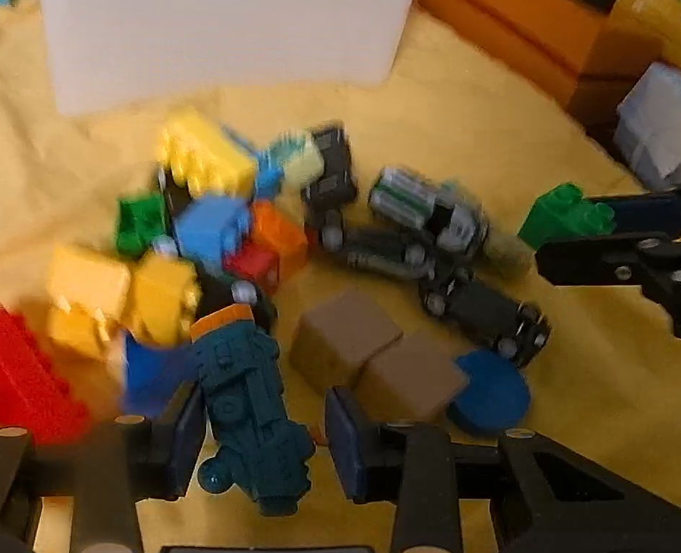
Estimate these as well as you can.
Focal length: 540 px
Operator: How much distance separates the camera from pixel <295, 186>? Reply in plain English.
Robot: Looks like 281 mm.
Operator: How much distance separates the camera from pixel <317, 359>? Reply in plain English.
Robot: Looks like 201 mm.
Operator: How much distance separates the camera from pixel <303, 35>? Reply in plain English.
Robot: Looks like 324 mm.
